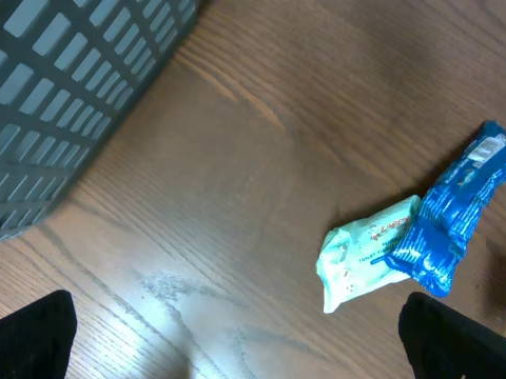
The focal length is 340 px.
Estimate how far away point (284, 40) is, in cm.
37.9
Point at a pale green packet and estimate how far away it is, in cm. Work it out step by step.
Pixel: (353, 270)
Opposite edges: (357, 220), (384, 284)
Size in the image = √((384 - 357)² + (284 - 220)²) = 69 px
Actual size ≈ 6.5 cm
Distance = focal length · actual size / size in the image = 340 · 6.5 / 69 = 32.0 cm
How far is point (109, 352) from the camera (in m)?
0.370
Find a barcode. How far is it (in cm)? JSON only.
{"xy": [491, 145], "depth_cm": 32.7}
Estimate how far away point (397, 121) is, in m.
0.366
